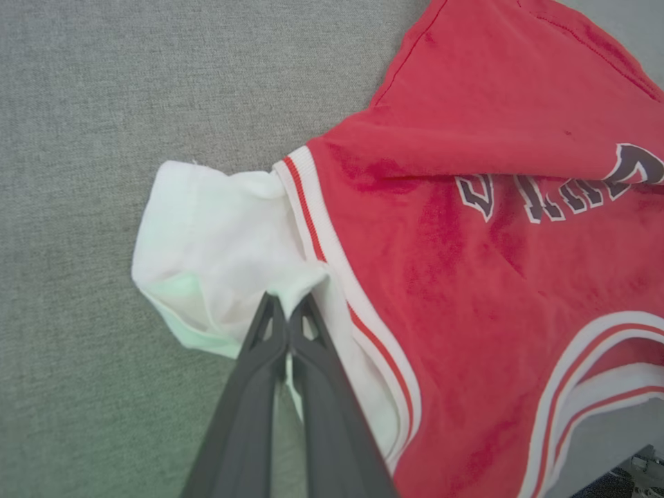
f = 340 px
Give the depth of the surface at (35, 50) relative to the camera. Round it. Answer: The surface at (35, 50) appears at a camera distance of 14 cm.
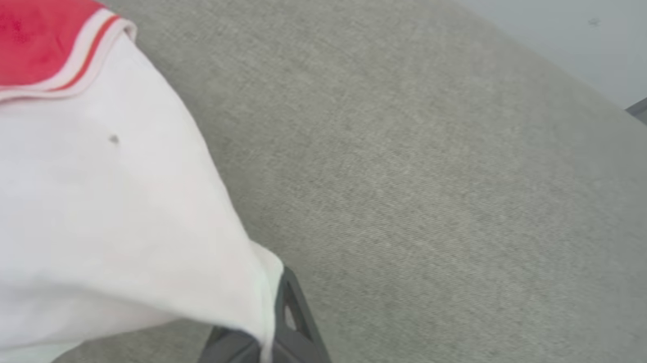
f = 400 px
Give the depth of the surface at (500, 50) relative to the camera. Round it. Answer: The surface at (500, 50) appears at a camera distance of 27 cm.
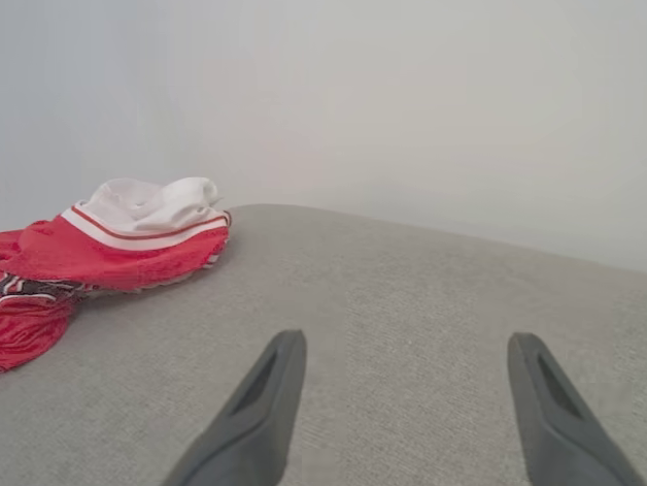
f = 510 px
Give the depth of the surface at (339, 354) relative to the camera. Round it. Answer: The surface at (339, 354) appears at a camera distance of 35 cm.
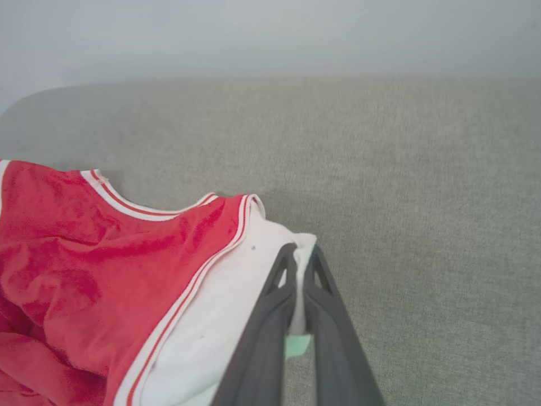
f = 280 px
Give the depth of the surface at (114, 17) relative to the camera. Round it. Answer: The surface at (114, 17) appears at a camera distance of 45 cm.
